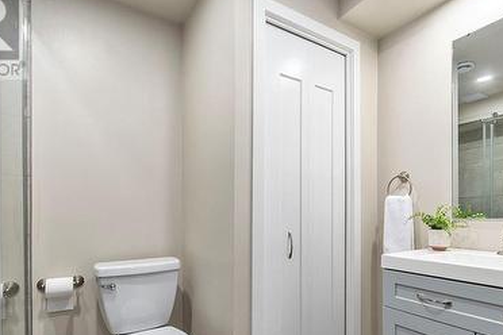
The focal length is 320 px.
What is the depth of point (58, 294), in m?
1.70
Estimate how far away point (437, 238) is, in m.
1.62
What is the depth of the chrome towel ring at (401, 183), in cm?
191.3
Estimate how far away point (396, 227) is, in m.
1.77
